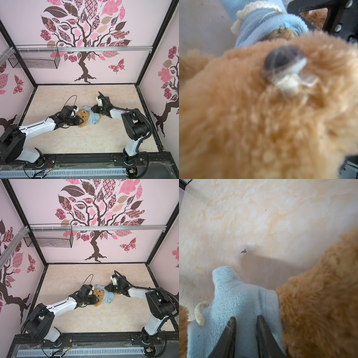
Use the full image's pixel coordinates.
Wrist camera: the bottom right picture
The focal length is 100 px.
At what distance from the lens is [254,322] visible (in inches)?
3.57

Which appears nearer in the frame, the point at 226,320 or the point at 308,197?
the point at 226,320

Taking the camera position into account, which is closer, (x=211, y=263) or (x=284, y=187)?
(x=284, y=187)

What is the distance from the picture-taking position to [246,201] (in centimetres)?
20.2

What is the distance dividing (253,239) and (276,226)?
0.145 ft

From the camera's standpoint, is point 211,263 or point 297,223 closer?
point 297,223

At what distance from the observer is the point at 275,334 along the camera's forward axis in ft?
0.315

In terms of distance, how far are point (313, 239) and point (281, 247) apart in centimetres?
3.9

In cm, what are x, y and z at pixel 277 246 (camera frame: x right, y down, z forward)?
(1.1, -3.2, 15.7)

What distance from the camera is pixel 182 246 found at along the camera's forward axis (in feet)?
1.144

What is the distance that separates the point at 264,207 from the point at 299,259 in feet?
0.354

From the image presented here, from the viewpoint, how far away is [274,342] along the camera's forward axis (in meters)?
0.068

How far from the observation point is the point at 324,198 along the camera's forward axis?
0.451 ft

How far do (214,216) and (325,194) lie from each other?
0.256 metres

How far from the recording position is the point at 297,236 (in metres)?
0.146

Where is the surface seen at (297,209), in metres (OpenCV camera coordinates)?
(0.039, -0.077, 0.150)

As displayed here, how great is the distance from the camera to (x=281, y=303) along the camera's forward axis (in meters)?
0.108
